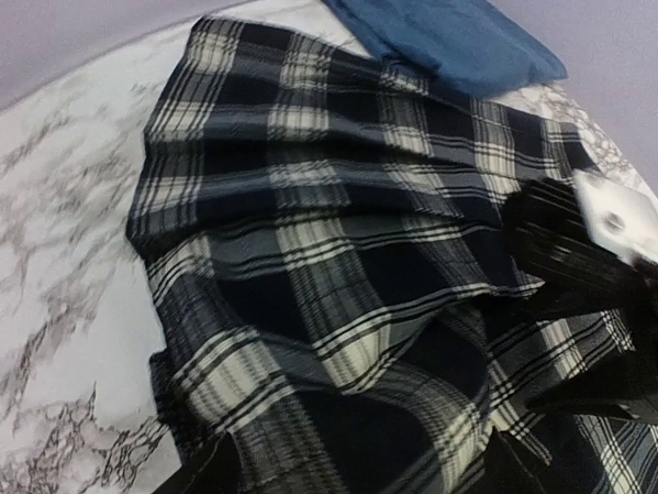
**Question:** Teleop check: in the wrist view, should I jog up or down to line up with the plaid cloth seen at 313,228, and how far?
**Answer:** 0.7 inches up

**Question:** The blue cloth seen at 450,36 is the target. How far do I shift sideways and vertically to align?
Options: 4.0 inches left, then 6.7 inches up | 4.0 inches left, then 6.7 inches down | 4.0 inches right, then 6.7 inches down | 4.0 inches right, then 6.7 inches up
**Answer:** 4.0 inches right, then 6.7 inches up

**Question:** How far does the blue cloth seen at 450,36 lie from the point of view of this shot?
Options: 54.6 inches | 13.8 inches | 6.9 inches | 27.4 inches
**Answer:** 13.8 inches

